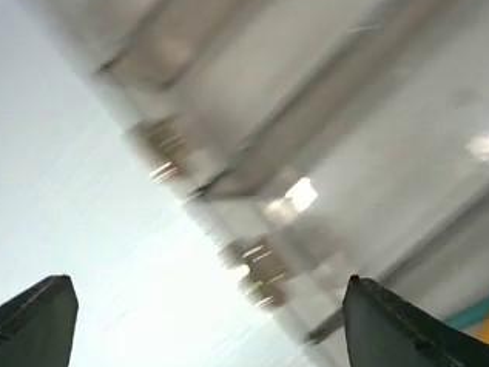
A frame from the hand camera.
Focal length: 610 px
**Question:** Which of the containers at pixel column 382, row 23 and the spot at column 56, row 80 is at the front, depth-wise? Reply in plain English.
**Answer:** Depth-wise, of the containers at pixel column 382, row 23 and the spot at column 56, row 80, the nearer is the containers at pixel column 382, row 23.

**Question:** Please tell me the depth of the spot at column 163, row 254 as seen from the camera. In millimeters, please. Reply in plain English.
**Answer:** The spot at column 163, row 254 sits 345mm from the camera.

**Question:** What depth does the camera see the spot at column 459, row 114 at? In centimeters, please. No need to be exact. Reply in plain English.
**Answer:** The spot at column 459, row 114 lies at roughly 28cm from the camera.

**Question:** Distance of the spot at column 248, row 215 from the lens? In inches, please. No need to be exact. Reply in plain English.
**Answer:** The camera is separated from the spot at column 248, row 215 by 13in.

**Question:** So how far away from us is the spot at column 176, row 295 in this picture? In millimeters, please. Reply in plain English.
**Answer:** The spot at column 176, row 295 sits 342mm from the camera.

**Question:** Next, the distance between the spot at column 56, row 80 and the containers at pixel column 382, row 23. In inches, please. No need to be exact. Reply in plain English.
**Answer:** Taking depth into account, the spot at column 56, row 80 and the containers at pixel column 382, row 23 are 8in apart.

